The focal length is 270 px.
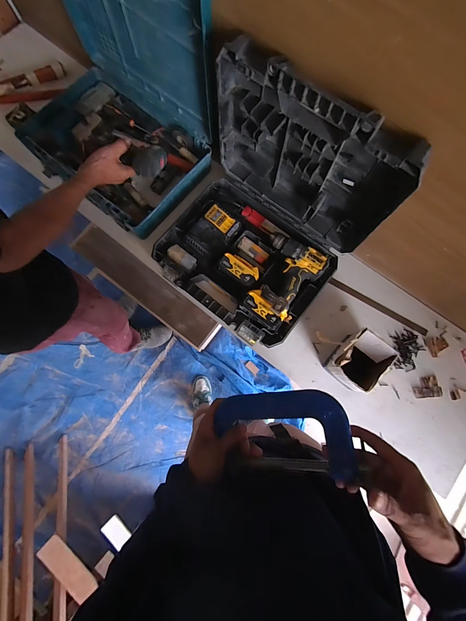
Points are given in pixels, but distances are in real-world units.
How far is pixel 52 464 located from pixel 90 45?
1.811 m

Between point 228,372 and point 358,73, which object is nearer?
point 358,73

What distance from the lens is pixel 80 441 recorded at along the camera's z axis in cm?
142.1

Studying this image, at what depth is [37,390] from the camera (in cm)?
144.4

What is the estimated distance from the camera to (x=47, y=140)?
797 millimetres

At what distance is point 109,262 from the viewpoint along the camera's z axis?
3.712 feet

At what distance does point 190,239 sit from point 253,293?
24.1cm

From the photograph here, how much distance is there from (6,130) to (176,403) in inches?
51.79

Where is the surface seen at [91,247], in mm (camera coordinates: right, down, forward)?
(-596, -268, 1126)

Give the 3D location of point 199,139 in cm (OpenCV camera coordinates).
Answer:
(-10.0, -50.7, 79.0)

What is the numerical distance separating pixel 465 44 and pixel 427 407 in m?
0.737

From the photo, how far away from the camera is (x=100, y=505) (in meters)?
1.334

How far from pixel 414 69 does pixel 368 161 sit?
0.150m

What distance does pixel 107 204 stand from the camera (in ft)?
2.468

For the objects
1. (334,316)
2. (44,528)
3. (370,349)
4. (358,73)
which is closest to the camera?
(358,73)

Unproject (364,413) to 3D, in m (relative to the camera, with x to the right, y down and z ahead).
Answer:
(0.349, 0.276, 0.712)

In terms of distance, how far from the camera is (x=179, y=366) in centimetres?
145.7

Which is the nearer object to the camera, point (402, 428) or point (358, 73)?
point (358, 73)

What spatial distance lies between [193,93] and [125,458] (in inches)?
62.37

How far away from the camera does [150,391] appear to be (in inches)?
57.15

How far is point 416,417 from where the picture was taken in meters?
0.705

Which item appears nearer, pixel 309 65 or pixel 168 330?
pixel 309 65

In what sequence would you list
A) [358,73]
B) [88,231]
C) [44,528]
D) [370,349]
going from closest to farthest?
[358,73]
[370,349]
[88,231]
[44,528]
